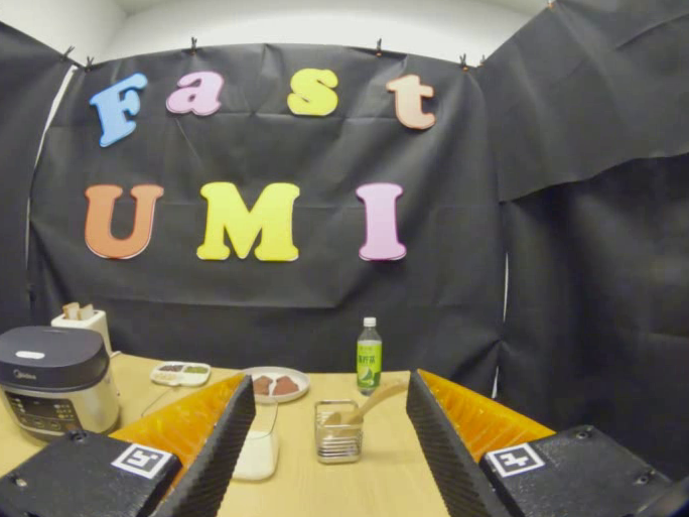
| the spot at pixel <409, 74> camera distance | 47 in |
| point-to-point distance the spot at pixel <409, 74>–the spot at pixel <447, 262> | 37 in |
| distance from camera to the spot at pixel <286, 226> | 43 in |
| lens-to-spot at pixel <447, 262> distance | 45 in |
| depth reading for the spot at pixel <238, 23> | 43 in |
